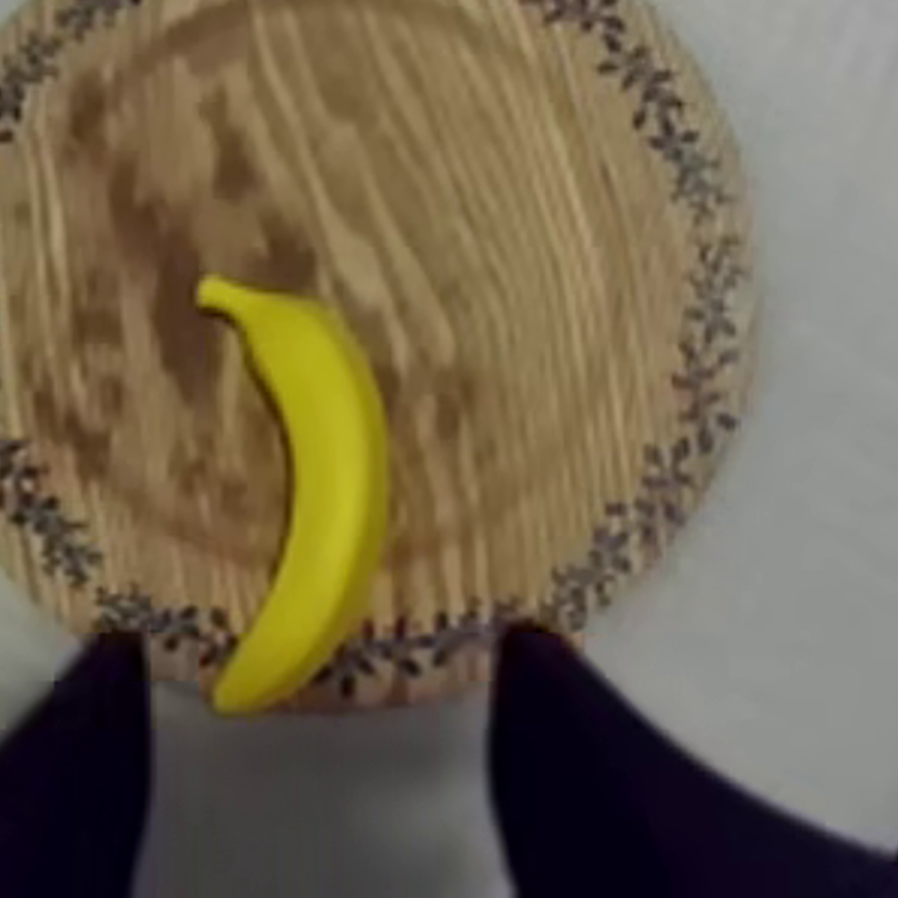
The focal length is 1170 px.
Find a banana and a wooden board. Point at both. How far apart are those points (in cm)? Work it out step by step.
Banana: pixel (305, 354), depth ≈ 40.7 cm
Wooden board: pixel (332, 97), depth ≈ 43.4 cm
Offset in the image plane ≈ 9.7 cm
Depth offset = 43.4 - 40.7 = 2.7 cm
Straight-line distance = √(offset in the image plane² + depth offset²) = √(9.7² + 2.7²) = 10.1 cm
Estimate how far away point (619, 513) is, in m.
0.400
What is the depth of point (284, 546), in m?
0.405
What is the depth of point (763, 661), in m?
0.396
